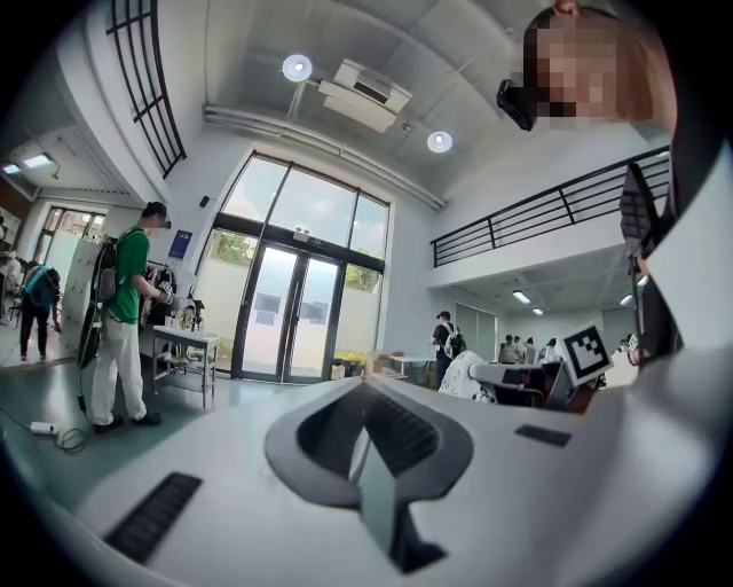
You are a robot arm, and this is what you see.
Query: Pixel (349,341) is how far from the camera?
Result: about 324 centimetres
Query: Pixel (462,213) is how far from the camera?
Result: about 359 centimetres
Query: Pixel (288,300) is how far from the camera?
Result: about 283 centimetres
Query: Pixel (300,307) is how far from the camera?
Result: about 292 centimetres
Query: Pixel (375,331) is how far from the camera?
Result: about 352 centimetres
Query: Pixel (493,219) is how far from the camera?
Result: about 290 centimetres
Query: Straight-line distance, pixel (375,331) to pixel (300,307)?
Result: about 156 centimetres
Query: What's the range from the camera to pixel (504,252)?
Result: about 254 centimetres
